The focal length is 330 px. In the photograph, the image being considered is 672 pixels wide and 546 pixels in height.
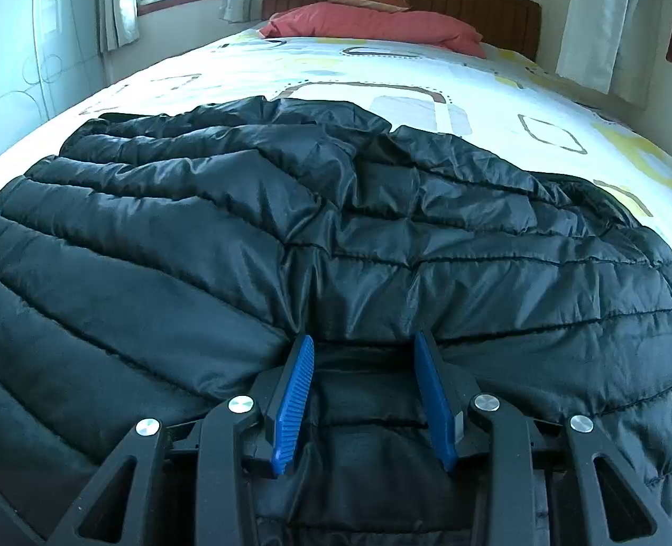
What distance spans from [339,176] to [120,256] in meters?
0.101

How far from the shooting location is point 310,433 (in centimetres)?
10.2

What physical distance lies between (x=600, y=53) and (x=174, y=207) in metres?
0.893

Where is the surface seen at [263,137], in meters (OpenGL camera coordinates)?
(-0.035, 0.062, -0.139)

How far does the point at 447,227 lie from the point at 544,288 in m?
0.052

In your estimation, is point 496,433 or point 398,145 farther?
point 398,145

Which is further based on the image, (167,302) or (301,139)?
(301,139)

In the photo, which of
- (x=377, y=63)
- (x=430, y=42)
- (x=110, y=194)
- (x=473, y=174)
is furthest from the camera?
(x=430, y=42)

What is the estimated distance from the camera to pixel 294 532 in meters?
0.081

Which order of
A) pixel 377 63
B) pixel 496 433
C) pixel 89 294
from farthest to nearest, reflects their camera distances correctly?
pixel 377 63, pixel 89 294, pixel 496 433

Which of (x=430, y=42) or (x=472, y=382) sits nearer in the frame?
(x=472, y=382)

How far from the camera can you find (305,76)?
458 mm

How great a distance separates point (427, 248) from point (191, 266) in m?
0.091

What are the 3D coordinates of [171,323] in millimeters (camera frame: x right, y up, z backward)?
(-58, -18, -103)

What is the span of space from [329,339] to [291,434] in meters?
0.041

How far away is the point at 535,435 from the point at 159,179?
0.166 m

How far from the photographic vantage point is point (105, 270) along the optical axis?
109 millimetres

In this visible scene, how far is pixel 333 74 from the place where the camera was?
1.547 ft

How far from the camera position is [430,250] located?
12.5 cm

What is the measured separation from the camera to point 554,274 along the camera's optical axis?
122mm

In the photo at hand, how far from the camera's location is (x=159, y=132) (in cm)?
17.0

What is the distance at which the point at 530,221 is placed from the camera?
14.7 cm

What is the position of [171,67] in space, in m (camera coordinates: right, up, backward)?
(-0.440, 0.520, -0.634)
